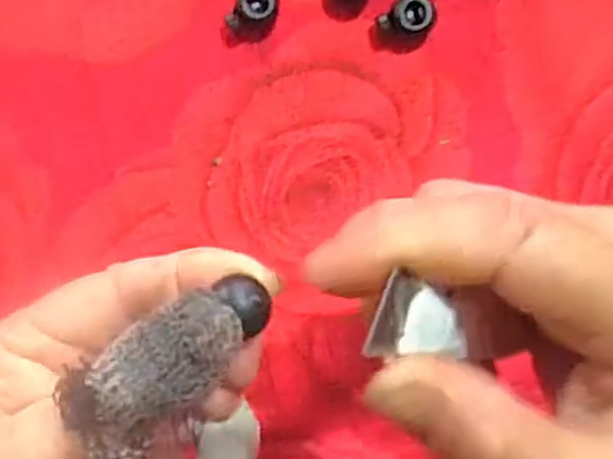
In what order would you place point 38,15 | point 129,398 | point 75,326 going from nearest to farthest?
point 129,398
point 75,326
point 38,15

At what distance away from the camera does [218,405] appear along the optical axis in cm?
19.8

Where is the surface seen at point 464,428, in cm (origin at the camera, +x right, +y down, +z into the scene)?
(3.1, 4.1, 16.1)

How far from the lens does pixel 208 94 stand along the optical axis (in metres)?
0.277

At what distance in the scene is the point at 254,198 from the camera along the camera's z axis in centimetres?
27.8

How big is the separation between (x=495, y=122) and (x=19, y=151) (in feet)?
0.558

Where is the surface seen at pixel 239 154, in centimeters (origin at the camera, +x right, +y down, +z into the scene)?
(-2.5, -2.7, 27.8)

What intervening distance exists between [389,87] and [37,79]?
0.126m

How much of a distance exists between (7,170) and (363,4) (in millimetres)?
141

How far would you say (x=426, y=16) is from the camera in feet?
0.897

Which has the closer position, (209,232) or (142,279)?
(142,279)

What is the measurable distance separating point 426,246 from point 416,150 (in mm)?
127

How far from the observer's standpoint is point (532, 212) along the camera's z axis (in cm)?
16.3

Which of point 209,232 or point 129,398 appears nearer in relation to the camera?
point 129,398

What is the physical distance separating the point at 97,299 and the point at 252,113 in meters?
0.108

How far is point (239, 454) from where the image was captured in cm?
19.8

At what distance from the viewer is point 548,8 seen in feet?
0.931

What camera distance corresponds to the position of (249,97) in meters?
0.279

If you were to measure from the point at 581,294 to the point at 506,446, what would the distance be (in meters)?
0.034

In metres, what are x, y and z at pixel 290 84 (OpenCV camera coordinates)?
(-0.007, -0.052, 0.280)

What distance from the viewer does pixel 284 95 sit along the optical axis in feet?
0.919

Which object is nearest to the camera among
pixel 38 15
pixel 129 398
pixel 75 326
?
pixel 129 398

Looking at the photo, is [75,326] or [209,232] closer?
[75,326]
